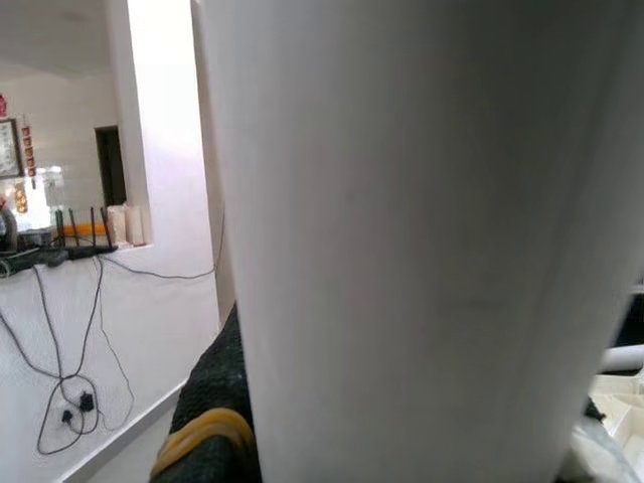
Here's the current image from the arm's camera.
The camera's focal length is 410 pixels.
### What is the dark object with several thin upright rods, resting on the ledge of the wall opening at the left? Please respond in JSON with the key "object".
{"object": "router"}

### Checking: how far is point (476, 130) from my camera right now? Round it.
Maybe 0.04 metres.

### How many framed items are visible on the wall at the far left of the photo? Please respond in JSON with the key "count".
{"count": 1}

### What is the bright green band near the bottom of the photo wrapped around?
The band is yellowish-orange, not green; it is around something dark and textured.

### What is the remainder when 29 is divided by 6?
The remainder is 5.

